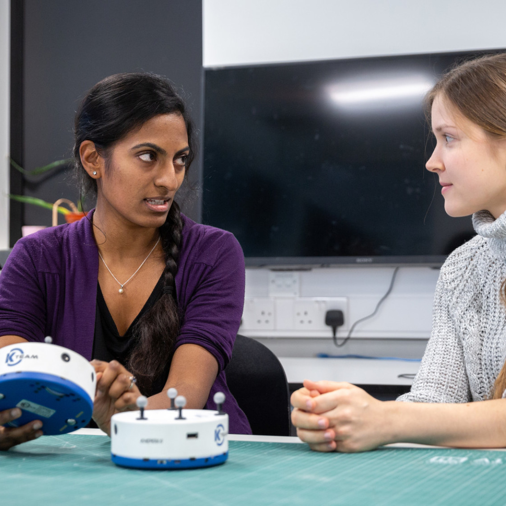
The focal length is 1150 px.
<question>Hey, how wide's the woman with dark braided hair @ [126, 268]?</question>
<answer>approx. 1.2 feet</answer>
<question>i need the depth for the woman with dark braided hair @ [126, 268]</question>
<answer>approx. 6.2 feet</answer>
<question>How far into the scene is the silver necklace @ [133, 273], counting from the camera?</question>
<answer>approx. 6.2 feet</answer>
